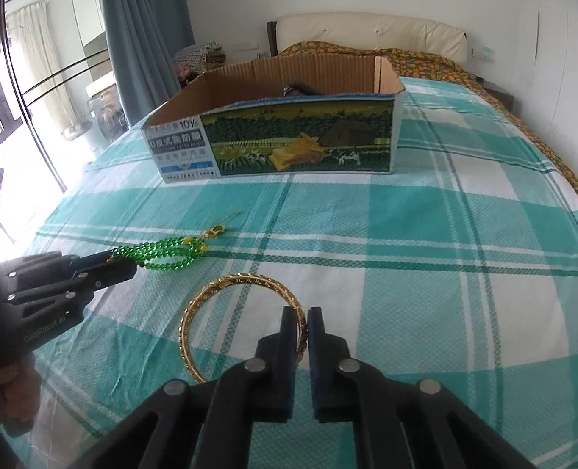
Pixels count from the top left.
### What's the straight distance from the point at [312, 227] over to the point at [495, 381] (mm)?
approximately 181 millimetres

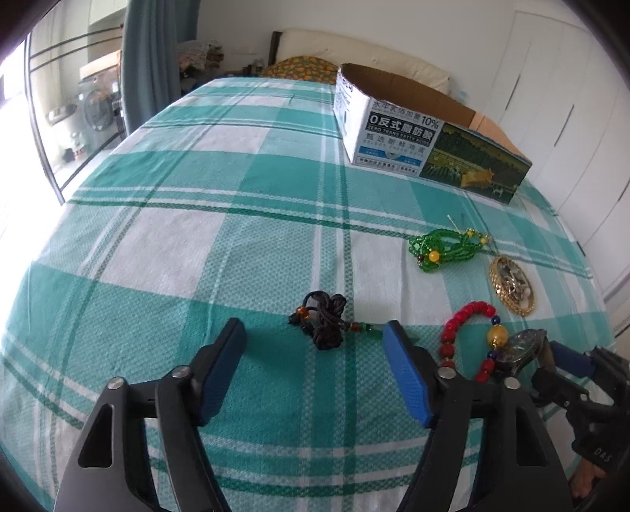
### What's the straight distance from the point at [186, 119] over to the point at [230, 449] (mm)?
approximately 390 millimetres

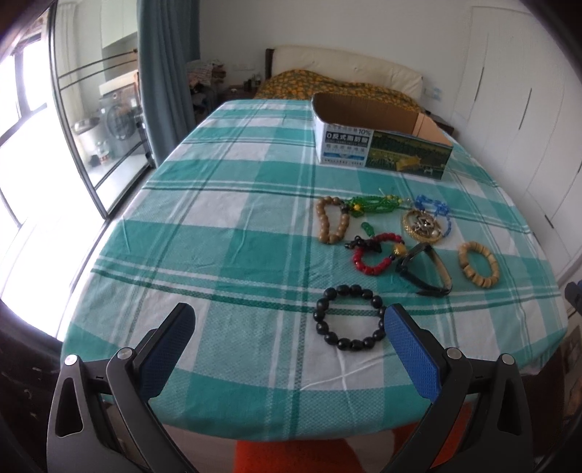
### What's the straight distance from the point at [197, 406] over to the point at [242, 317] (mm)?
approximately 97 millimetres

